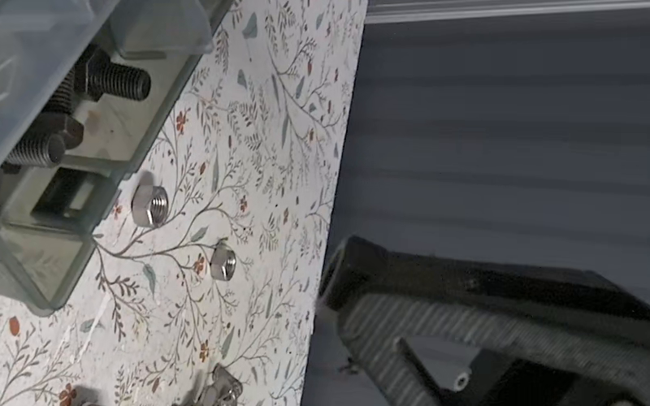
Operator: In this image, which is closer: the point at <637, 124> or the point at <115, 291>?
Robot: point at <115, 291>
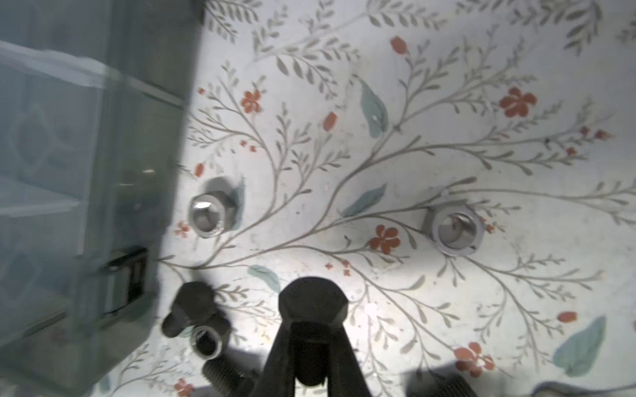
Operator: In this image, which is closer: the point at <354, 27> or the point at <104, 157>?
Robot: point at <104, 157>
